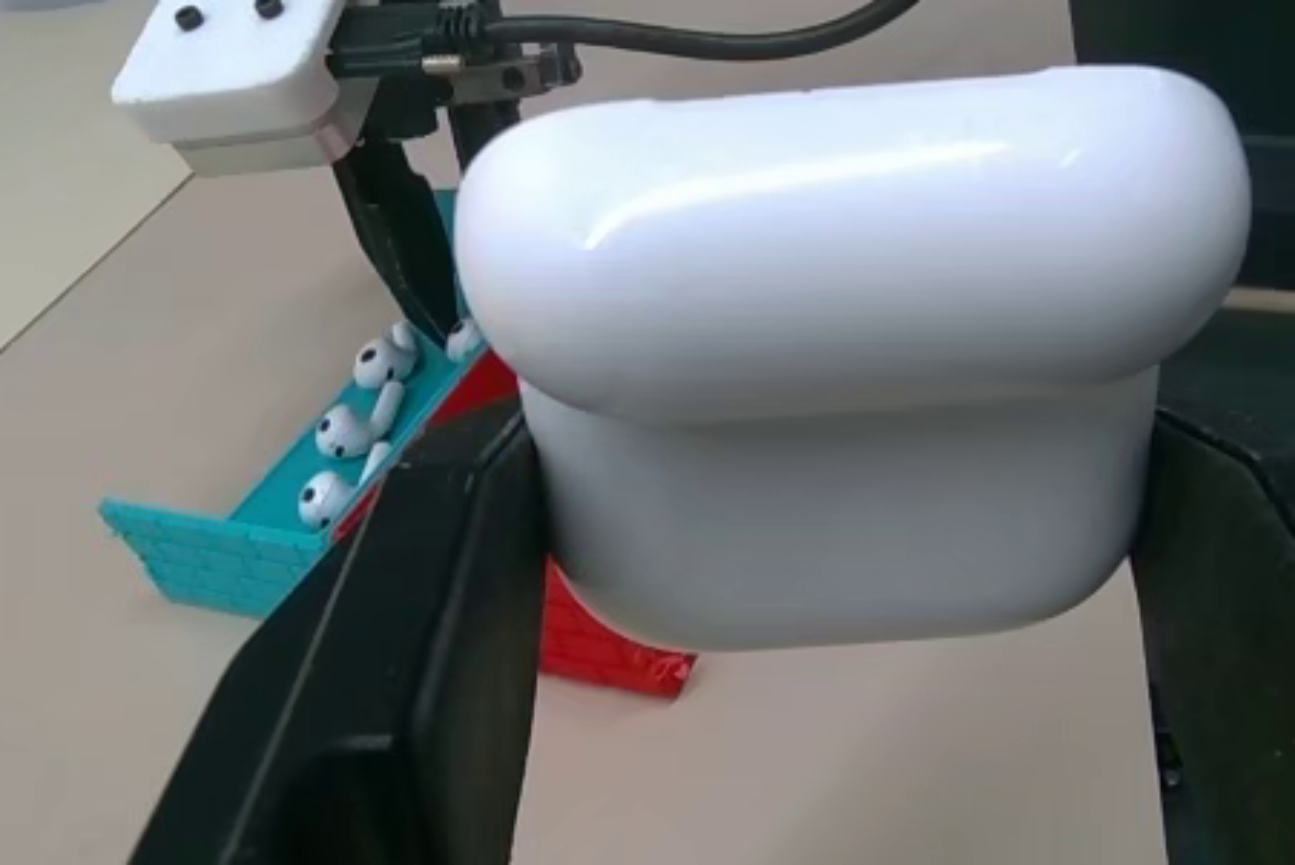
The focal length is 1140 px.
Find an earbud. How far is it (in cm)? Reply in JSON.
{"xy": [343, 435], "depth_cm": 29.4}
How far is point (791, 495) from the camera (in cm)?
8.6
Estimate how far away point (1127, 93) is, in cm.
7.3
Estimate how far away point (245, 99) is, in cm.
21.8
